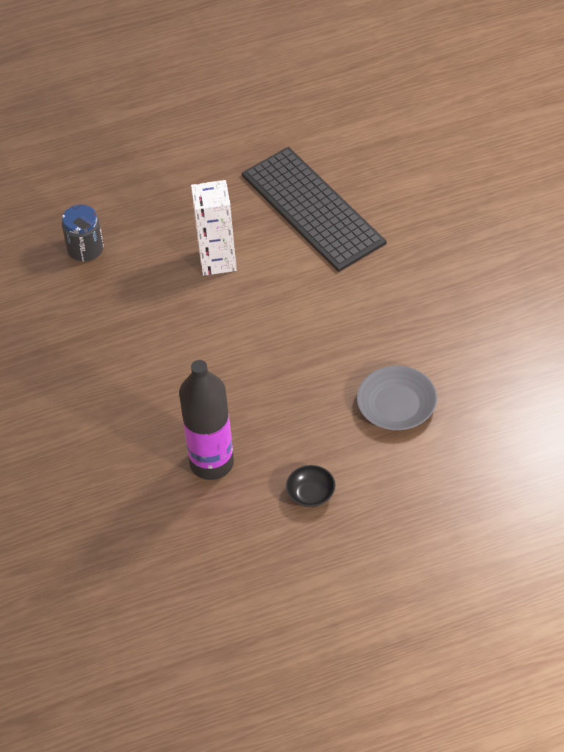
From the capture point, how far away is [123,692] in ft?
10.825

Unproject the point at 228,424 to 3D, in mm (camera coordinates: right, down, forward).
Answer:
(-102, 92, 3481)

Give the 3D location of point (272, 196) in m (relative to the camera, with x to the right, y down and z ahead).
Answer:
(-0.020, -0.394, 3.993)

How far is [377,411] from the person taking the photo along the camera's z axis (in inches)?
143.58

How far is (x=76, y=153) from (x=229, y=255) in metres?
0.515

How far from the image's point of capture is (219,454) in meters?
3.511

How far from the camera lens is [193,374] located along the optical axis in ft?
10.998

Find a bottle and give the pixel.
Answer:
(206, 423)

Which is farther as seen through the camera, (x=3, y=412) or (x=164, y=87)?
(x=164, y=87)

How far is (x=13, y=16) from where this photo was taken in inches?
173.55

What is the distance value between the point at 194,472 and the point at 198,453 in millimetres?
82

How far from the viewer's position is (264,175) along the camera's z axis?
13.225 feet

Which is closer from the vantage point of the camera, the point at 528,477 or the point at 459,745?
the point at 459,745

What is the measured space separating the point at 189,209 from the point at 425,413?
2.494 ft

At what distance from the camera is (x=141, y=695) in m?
3.294

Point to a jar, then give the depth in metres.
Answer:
(82, 233), 3.851 metres

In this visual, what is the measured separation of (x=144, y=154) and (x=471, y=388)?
973 millimetres

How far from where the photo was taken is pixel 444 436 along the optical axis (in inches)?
142.05

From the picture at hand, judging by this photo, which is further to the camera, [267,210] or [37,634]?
[267,210]
